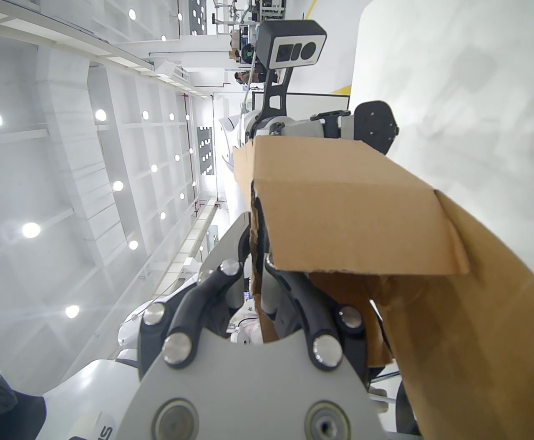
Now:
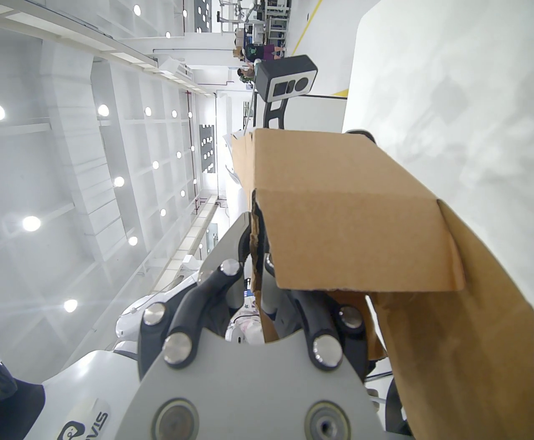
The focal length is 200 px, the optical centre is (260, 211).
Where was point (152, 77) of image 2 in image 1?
[149, 81]
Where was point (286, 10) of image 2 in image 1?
[281, 10]
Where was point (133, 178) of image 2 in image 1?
[132, 182]
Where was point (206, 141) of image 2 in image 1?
[204, 143]
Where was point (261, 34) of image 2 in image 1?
[256, 35]
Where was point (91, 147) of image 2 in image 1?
[89, 152]
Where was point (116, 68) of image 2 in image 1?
[113, 72]
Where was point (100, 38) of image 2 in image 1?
[96, 43]
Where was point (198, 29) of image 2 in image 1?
[194, 31]
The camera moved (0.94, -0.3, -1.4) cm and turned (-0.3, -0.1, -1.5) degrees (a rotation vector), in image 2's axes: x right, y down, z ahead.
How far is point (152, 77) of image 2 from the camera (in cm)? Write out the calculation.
In image 1: (149, 81)
Lens distortion: too large to triangulate
Estimated depth ≈ 552.8 cm
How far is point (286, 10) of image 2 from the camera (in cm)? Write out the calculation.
In image 1: (281, 10)
Lens distortion: too large to triangulate
Estimated depth ≈ 402.1 cm
